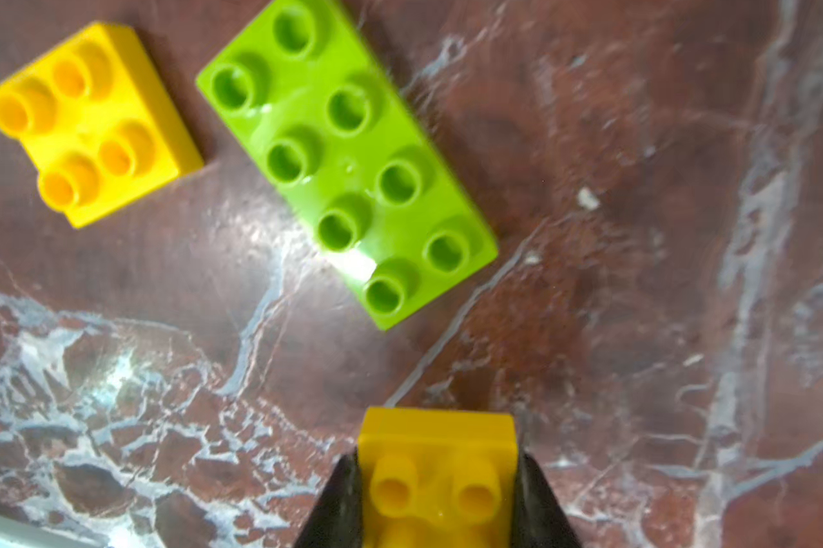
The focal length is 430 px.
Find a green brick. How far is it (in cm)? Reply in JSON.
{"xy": [299, 89], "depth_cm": 8.5}
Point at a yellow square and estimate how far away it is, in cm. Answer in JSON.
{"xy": [88, 111], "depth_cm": 9.2}
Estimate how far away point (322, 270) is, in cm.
10.7
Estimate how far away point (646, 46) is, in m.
0.086
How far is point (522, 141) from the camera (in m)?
0.094
